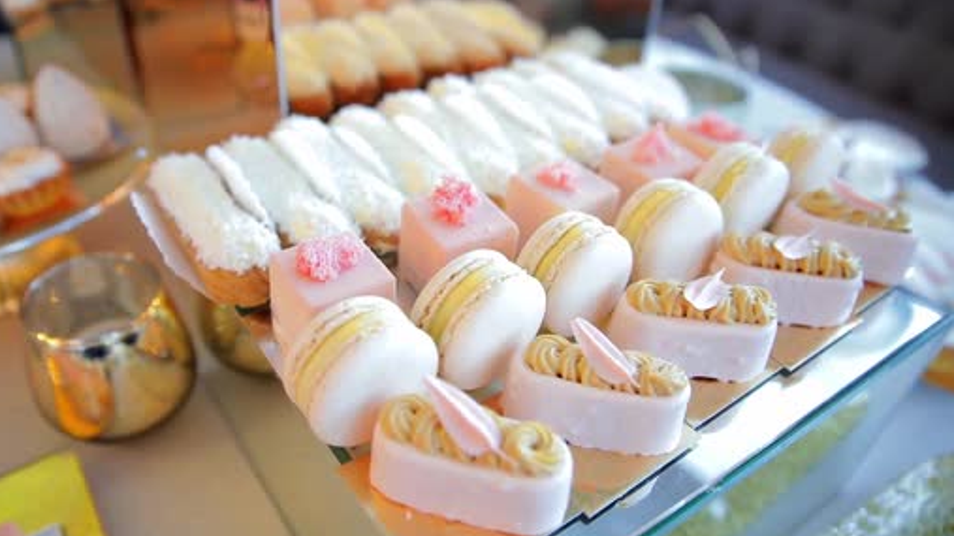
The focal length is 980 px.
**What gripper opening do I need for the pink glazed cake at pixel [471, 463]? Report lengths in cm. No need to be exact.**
Side to side, the width of the pink glazed cake at pixel [471, 463] is about 4 cm.

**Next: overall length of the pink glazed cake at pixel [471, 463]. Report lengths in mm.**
Tip to tip, the pink glazed cake at pixel [471, 463] measures about 62 mm.

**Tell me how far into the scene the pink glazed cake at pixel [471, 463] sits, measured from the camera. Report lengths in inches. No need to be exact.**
In camera coordinates, the pink glazed cake at pixel [471, 463] has a depth of 12 in.

